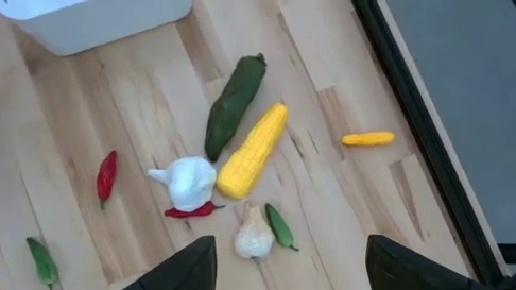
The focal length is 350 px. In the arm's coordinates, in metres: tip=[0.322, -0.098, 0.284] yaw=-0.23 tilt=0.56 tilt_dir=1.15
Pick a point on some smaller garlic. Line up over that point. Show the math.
Smaller garlic: at (254, 239)
Going straight down, the gripper lands at: (242, 257)
Gap right in the picture ≈ 0.011 m
Gap up in the picture ≈ 0.018 m
Picture right, in the arm's axes = (cos(yaw), sin(yaw)) = (cos(-0.23), sin(-0.23)) = (0.974, -0.228)
Picture up, in the arm's axes = (-sin(yaw), cos(yaw)) = (0.228, 0.974)
Move = gap right × picture right + gap up × picture up = 0.011 × (0.974, -0.228) + 0.018 × (0.228, 0.974) = (0.015, 0.015) m
Target = tip + move = (0.322, -0.098) + (0.015, 0.015) = (0.337, -0.083) m
Distance to move = √(0.015² + 0.015²) = 0.021 m
Lined up before the move (within 0.02 m)? 0.021 ≥ 0.02, so no
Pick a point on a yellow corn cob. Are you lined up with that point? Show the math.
Yellow corn cob: at (242, 169)
Going straight down, the gripper lands at: (242, 257)
Gap right in the picture ≈ -0.001 m
Gap up in the picture ≈ 0.092 m
Picture right, in the arm's axes = (cos(yaw), sin(yaw)) = (cos(-0.23), sin(-0.23)) = (0.974, -0.228)
Picture up, in the arm's axes = (-sin(yaw), cos(yaw)) = (0.228, 0.974)
Move = gap right × picture right + gap up × picture up = -0.001 × (0.974, -0.228) + 0.092 × (0.228, 0.974) = (0.020, 0.090) m
Target = tip + move = (0.322, -0.098) + (0.020, 0.090) = (0.342, -0.008) m
Distance to move = √(0.020² + 0.090²) = 0.092 m
Lined up (within 0.02 m)? 0.092 ≥ 0.02, so no
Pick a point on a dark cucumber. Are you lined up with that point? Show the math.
Dark cucumber: at (228, 109)
Going straight down, the gripper lands at: (242, 257)
Gap right in the picture ≈ -0.018 m
Gap up in the picture ≈ 0.159 m
Picture right, in the arm's axes = (cos(yaw), sin(yaw)) = (cos(-0.23), sin(-0.23)) = (0.974, -0.228)
Picture up, in the arm's axes = (-sin(yaw), cos(yaw)) = (0.228, 0.974)
Move = gap right × picture right + gap up × picture up = -0.018 × (0.974, -0.228) + 0.159 × (0.228, 0.974) = (0.019, 0.159) m
Target = tip + move = (0.322, -0.098) + (0.019, 0.159) = (0.341, 0.061) m
Distance to move = √(0.019² + 0.159²) = 0.160 m
Lined up (within 0.02 m)? 0.160 ≥ 0.02, so no
